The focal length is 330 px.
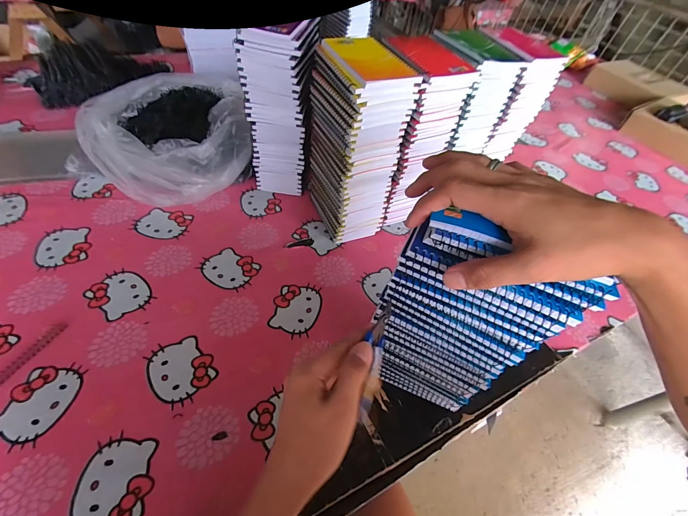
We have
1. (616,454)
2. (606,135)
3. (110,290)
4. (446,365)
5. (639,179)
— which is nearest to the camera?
(446,365)

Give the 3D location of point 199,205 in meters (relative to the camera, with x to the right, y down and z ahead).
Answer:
(-0.273, -0.098, 0.616)

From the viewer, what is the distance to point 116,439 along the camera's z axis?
36.9 cm

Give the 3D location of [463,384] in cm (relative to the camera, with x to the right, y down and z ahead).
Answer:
(12.9, 13.6, 35.3)

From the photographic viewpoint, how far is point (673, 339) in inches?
8.44

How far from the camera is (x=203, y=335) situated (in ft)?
1.495

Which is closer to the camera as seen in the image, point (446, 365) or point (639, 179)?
point (446, 365)

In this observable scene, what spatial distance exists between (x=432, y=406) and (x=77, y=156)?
0.761 meters

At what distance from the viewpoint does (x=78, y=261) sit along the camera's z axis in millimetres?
515

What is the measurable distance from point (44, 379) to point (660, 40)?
218.5 centimetres

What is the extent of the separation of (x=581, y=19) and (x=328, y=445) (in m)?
2.151

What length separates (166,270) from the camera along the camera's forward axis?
1.703ft

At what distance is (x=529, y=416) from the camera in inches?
52.23

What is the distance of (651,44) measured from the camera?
1375mm

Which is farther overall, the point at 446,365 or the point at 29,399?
the point at 29,399

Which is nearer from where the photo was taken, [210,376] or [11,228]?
[210,376]

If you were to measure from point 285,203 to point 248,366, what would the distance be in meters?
0.329

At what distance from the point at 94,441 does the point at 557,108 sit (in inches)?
56.20

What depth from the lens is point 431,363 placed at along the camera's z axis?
1.168 ft

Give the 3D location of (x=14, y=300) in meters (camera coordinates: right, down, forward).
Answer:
(-0.465, 0.060, 0.461)

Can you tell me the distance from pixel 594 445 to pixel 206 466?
1632 mm

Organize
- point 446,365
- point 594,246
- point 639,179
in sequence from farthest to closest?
1. point 639,179
2. point 446,365
3. point 594,246

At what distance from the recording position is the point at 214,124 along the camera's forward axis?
0.617 metres
